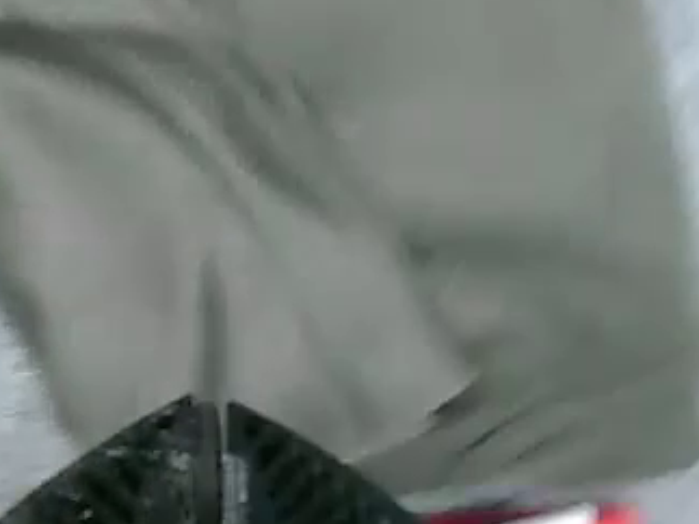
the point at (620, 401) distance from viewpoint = 22 centimetres
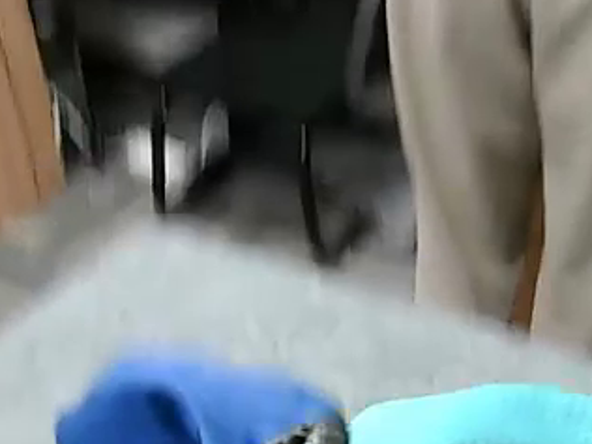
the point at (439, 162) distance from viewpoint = 91 centimetres
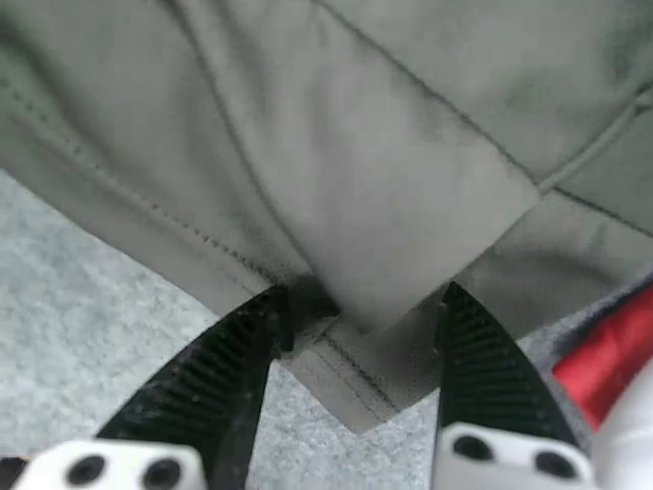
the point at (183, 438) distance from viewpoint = 8 centimetres
